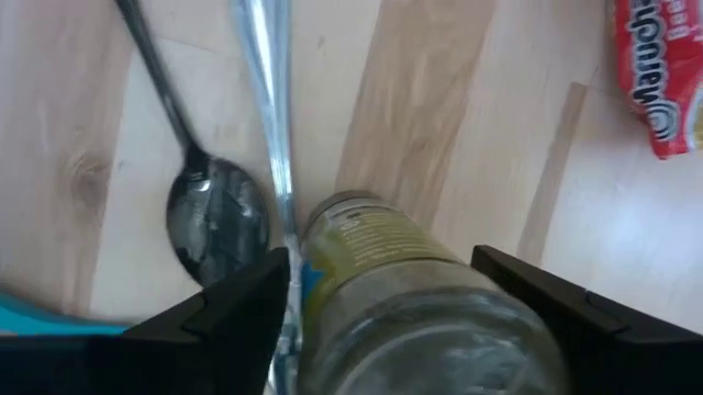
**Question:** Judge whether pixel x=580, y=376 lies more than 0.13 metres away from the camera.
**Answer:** no

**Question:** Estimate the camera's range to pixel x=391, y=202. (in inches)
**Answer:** ~6.1 inches

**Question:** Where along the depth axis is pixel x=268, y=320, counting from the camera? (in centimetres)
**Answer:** ~8.6 centimetres

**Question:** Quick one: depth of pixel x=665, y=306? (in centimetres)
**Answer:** ~18.1 centimetres

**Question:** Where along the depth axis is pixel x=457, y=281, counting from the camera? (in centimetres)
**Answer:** ~6.2 centimetres

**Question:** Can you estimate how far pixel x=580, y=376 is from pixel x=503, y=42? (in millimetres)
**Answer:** ~133 millimetres

